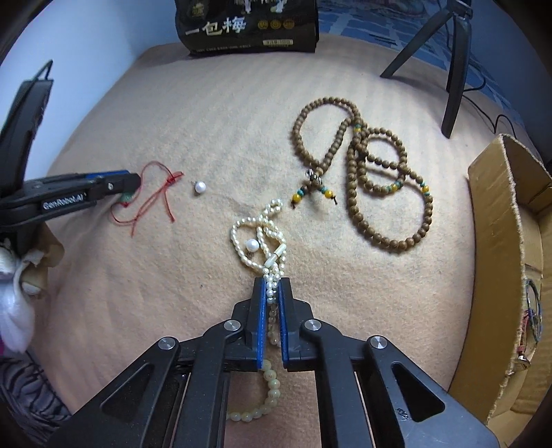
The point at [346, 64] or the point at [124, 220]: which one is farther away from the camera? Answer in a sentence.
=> Of the point at [346, 64] and the point at [124, 220], the one with the larger depth is the point at [346, 64].
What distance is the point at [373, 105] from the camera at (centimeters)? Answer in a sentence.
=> The picture puts the point at [373, 105] at a depth of 18.1 centimetres.
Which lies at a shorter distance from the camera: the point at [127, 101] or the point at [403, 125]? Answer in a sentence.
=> In the depth comparison of the point at [127, 101] and the point at [403, 125], the closer one is the point at [403, 125].
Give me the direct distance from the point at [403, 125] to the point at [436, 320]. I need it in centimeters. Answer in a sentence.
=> The Euclidean distance from the point at [403, 125] to the point at [436, 320] measures 18.2 centimetres.
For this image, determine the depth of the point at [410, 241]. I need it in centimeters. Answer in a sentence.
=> The point at [410, 241] has a depth from the camera of 12.4 centimetres.
